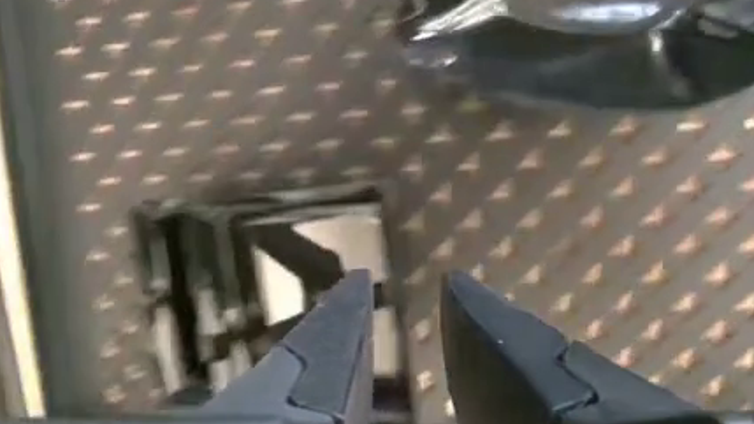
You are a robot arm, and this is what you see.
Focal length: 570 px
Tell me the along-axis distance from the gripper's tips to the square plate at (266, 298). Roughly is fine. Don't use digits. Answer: Five centimetres.
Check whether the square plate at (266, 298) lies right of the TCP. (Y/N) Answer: N.
